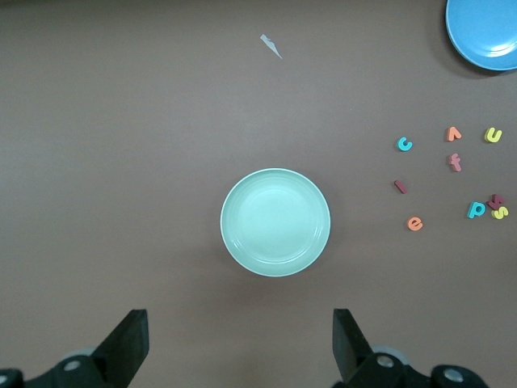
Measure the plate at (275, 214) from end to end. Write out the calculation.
Physical size ≈ 19.6 cm
Endpoints: (220, 222), (329, 222)
Size in the image = 329 − 220 = 109 px
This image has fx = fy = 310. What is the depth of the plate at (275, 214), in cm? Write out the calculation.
Distance = focal length × physical size / size in the image = 310 × 19.6 / 109 = 55.7 cm
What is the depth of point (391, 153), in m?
0.57
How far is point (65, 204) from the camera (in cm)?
58.9
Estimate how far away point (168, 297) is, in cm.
60.2
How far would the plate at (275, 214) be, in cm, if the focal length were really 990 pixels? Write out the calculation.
Distance = focal length × physical size / size in the image = 990 × 19.6 / 109 = 178.0 cm
